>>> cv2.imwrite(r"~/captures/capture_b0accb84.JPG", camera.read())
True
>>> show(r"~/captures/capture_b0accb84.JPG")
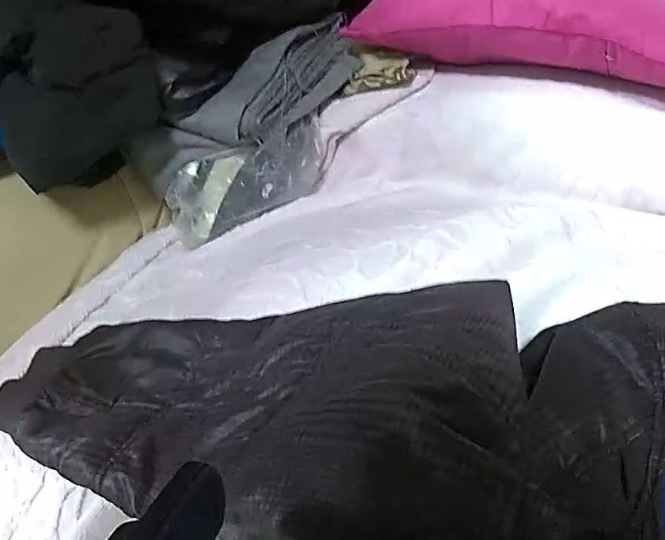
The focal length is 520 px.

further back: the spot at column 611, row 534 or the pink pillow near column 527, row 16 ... the pink pillow near column 527, row 16
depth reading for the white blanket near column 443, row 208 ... 18.0 inches
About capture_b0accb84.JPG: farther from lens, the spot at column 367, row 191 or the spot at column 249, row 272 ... the spot at column 367, row 191
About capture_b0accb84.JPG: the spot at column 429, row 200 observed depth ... 19.1 inches
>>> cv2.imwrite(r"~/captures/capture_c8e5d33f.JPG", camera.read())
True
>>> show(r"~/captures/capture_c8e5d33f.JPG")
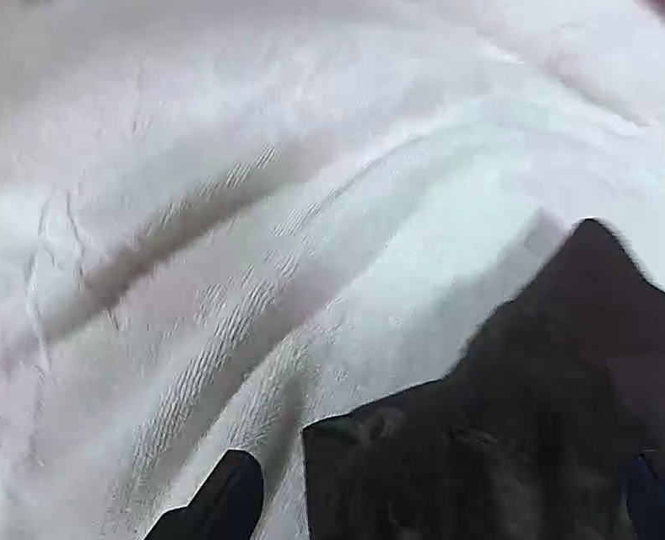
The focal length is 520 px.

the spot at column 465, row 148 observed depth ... 10.5 inches
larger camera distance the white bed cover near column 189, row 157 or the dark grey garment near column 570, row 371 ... the white bed cover
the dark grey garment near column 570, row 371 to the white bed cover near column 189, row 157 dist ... 7.3 inches
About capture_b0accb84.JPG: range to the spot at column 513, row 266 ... 13.5 inches
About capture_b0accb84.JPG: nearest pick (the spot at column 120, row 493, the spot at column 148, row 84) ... the spot at column 120, row 493
